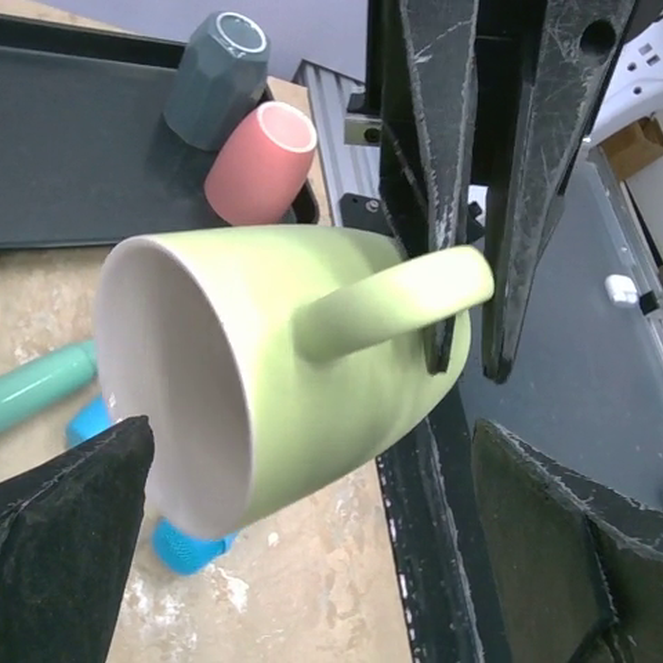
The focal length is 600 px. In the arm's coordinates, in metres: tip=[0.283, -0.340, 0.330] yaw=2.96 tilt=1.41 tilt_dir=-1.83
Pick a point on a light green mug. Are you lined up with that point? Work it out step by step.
Light green mug: pixel (263, 318)
Spot straight below the gripper: (311, 434)
Error right in the picture ≈ -0.023 m
Error up in the picture ≈ 0.014 m
Picture right, in the arm's axes = (cos(yaw), sin(yaw)) = (cos(2.96), sin(2.96)) = (-0.984, 0.181)
Picture up, in the arm's axes = (-sin(yaw), cos(yaw)) = (-0.181, -0.984)
Move = error right × picture right + error up × picture up = -0.023 × (-0.984, 0.181) + 0.014 × (-0.181, -0.984) = (0.020, -0.018) m
Target = tip + move = (0.283, -0.340) + (0.020, -0.018) = (0.303, -0.358) m
Distance to move = √(0.020² + (-0.018)²) = 0.027 m
Lined up (within 0.02 m)? 0.027 ≥ 0.02, so no
